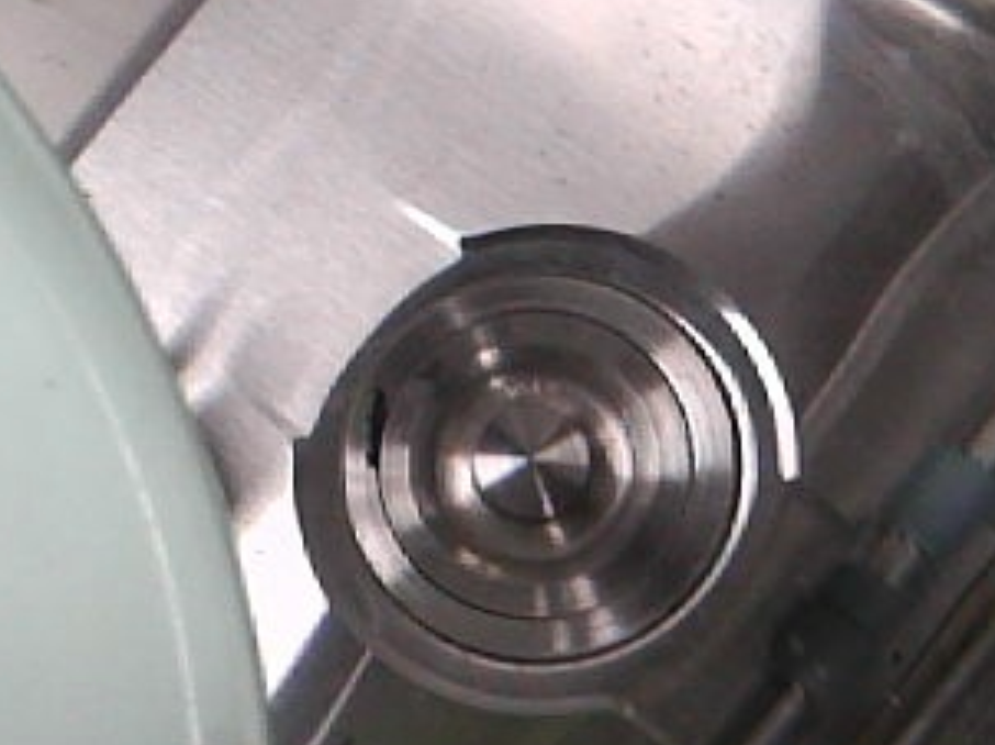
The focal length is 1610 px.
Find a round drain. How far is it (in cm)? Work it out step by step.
Location: (535, 459)
Opposite edges: (380, 654), (690, 281)
Apparent size = √((690 − 380)² + (654 − 281)²) = 485 px
Actual size ≈ 13.6 cm
Distance from the camera = focal length × actual size ÷ apparent size = 1610 × 13.6 ÷ 485 = 45.1 cm
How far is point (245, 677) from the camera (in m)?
0.123
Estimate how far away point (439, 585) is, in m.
0.452
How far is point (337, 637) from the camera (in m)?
0.456
